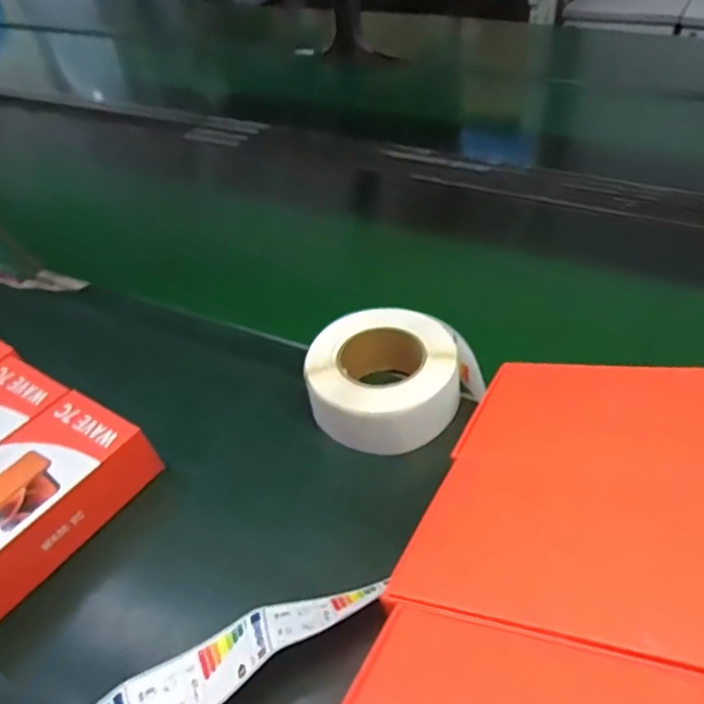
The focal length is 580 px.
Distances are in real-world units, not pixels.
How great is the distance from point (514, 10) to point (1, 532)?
6.785 ft

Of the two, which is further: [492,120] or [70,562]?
[492,120]

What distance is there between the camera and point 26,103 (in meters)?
1.404

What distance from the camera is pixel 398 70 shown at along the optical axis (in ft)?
7.005

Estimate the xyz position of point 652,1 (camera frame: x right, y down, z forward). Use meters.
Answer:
(1.195, -1.362, 2.275)

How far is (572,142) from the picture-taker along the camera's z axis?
83.17 inches

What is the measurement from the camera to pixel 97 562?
0.499m

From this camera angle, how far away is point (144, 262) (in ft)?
5.017

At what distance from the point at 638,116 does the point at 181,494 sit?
6.649ft

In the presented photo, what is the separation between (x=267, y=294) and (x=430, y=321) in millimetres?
1244

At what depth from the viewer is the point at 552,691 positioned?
187 millimetres

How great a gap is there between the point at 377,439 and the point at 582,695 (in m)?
0.327

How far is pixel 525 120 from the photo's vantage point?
7.209 feet

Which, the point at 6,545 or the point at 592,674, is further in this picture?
the point at 6,545

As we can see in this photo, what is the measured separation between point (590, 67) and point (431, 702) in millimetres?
2252

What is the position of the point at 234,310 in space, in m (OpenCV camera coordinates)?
(-0.316, -0.107, 1.708)

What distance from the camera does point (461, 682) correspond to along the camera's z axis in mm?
193

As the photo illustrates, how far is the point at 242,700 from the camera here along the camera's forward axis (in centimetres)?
35.4

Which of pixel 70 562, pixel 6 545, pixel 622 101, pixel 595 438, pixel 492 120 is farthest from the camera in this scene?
pixel 492 120

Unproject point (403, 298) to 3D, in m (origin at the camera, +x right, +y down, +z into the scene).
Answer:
(0.171, -0.153, 1.783)

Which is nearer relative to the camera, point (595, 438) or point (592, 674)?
point (592, 674)

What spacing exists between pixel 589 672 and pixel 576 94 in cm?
225.0

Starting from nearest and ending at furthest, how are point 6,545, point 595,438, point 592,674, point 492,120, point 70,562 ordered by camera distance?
point 592,674
point 595,438
point 6,545
point 70,562
point 492,120
